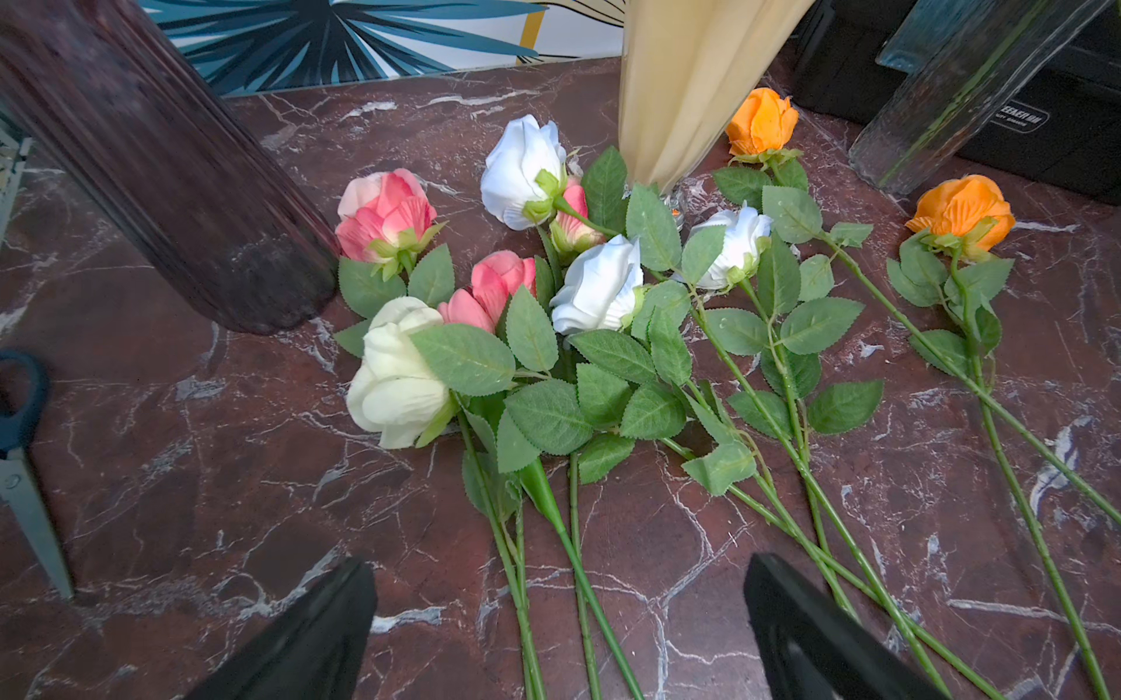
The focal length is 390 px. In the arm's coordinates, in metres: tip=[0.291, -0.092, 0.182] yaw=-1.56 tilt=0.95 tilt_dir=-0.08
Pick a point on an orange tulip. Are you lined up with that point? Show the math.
Orange tulip: pixel (761, 127)
Spot straight below the gripper: (528, 567)
Gap right in the picture ~ 0.214 m
Gap up in the picture ~ 0.356 m
Picture right, in the arm's axes = (cos(yaw), sin(yaw)) = (cos(-1.56), sin(-1.56)) = (0.011, -1.000)
Picture up, in the arm's axes = (-sin(yaw), cos(yaw)) = (1.000, 0.011)
Move = gap right * picture right + gap up * picture up = 0.214 * (0.011, -1.000) + 0.356 * (1.000, 0.011) = (0.358, -0.210) m
Goal = tip + move = (0.291, -0.092) + (0.358, -0.210) = (0.649, -0.302) m
Distance to move = sqrt(0.358**2 + (-0.210)**2) = 0.415 m
Lined up (within 0.02 m)? 0.415 >= 0.02, so no
